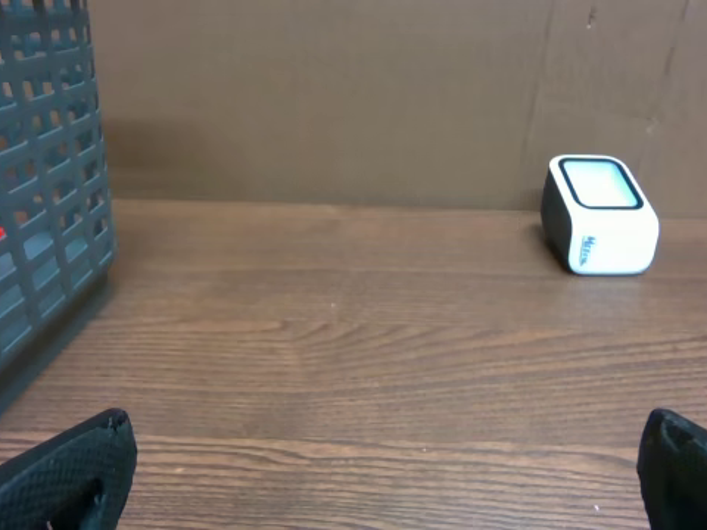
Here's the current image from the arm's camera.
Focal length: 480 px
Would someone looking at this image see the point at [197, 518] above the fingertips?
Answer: no
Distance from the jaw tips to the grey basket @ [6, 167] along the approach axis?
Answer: 0.197 meters
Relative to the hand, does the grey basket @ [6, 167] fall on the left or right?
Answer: left
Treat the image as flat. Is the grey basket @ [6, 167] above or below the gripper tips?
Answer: above
